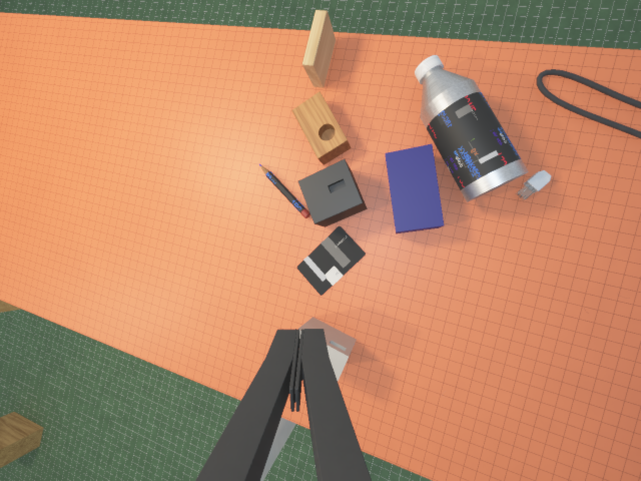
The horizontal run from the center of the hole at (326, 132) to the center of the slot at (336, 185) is 3 inches.
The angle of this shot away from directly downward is 15 deg.
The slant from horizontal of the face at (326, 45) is 90 deg.
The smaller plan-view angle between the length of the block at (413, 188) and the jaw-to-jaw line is 83 deg.
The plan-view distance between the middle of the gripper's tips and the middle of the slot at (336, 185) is 5 inches.
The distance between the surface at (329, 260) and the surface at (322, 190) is 4 inches.
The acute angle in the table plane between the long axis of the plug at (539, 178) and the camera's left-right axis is 44 deg.
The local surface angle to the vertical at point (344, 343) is 1 deg.
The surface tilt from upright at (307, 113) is 90 deg.
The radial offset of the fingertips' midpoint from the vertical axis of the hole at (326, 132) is 8 inches.
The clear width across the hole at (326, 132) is 1 inch.
